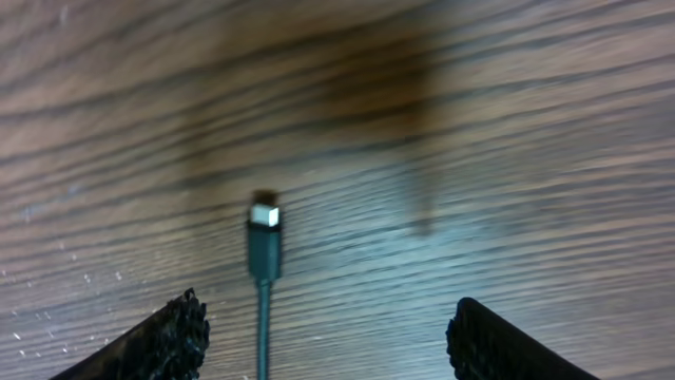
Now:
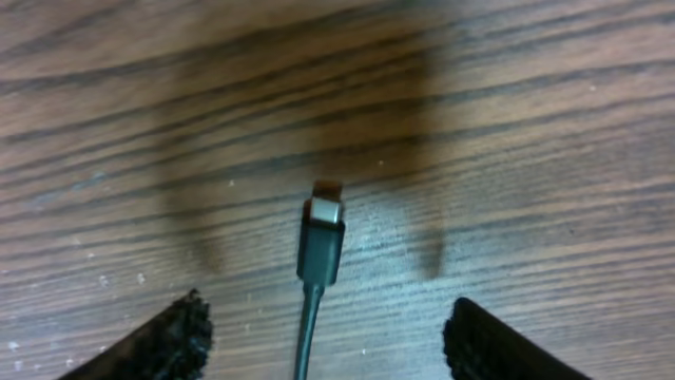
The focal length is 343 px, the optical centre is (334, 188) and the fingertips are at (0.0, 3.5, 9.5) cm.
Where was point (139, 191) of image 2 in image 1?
[111, 201]
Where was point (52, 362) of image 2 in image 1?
[51, 350]
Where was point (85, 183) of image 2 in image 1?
[64, 196]
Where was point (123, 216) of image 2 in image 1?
[100, 224]
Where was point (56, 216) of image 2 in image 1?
[42, 225]
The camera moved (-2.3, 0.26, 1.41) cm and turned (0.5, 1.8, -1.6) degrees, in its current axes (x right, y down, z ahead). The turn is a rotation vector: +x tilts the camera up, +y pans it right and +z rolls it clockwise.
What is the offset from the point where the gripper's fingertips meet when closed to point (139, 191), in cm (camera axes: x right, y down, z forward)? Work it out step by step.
In image 1: (111, 201)
Lens distortion: small
With the camera's turn undone = (111, 201) rotated by (-0.5, -1.8, 1.6) degrees = (95, 198)
Parallax in x = 95 - 139 = -44 px
Pixels from centre = 95 - 334 = -239 px
Depth = (focal length * move right - pixels from centre * move ahead) / parallax = (343 * (-2.3) - (-239) * 1.41) / (-44) = (-788.9 - (-336.99)) / (-44) = -451.91 / (-44) = 10.3 cm
Right of the camera = (x - centre x) * depth / focal length = (139 - 334) * 10.3 / 343 = -5.9 cm
Down from the camera = (y - centre y) * depth / focal length = (191 - 188) * 10.3 / 343 = 0.1 cm
Offset = (right, down, depth) - fingertips = (-5.9, 0.1, 10.3) - (0.0, 3.5, 9.5) = (-5.9, -3.4, 0.8) cm
If I closed now, would that point be between the fingertips? no
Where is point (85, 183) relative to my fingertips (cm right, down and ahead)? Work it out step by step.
In image 1: (64, 196)
Lens distortion: small
With the camera's turn undone = (64, 196) rotated by (-0.5, -1.8, 1.6) degrees = (46, 191)
Parallax in x = 46 - 85 = -39 px
Pixels from centre = 46 - 334 = -288 px
Depth = (focal length * move right - pixels from centre * move ahead) / parallax = (343 * (-2.3) - (-288) * 1.41) / (-39) = (-788.9 - (-406.08)) / (-39) = -382.82 / (-39) = 9.8 cm
Right of the camera = (x - centre x) * depth / focal length = (85 - 334) * 9.8 / 343 = -7.1 cm
Down from the camera = (y - centre y) * depth / focal length = (183 - 188) * 9.8 / 343 = -0.1 cm
Offset = (right, down, depth) - fingertips = (-7.1, -0.1, 9.8) - (0.0, 3.5, 9.5) = (-7.1, -3.6, 0.3) cm
If I closed now, would that point be between the fingertips? no
